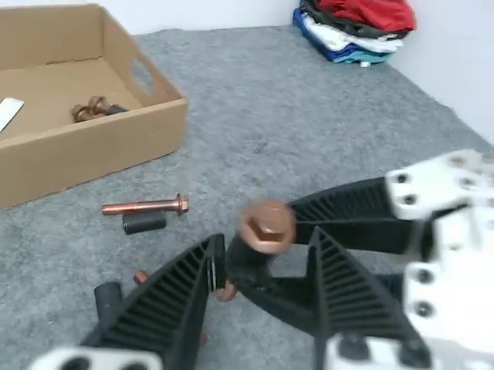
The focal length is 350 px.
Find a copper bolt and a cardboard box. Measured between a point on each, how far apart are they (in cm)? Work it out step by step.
Copper bolt: at (268, 220), depth ~ 12.5 cm
Cardboard box: at (67, 54), depth ~ 41.5 cm
Offset in the image plane ~ 27.7 cm
Depth offset = 41.5 - 12.5 = 29.0 cm
Straight-line distance = sqrt(offset in the image plane**2 + depth offset**2) = sqrt(27.7**2 + 29.0**2) = 40.1 cm
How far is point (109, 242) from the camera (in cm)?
29.1
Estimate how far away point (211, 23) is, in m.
0.595
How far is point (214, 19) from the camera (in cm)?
59.4
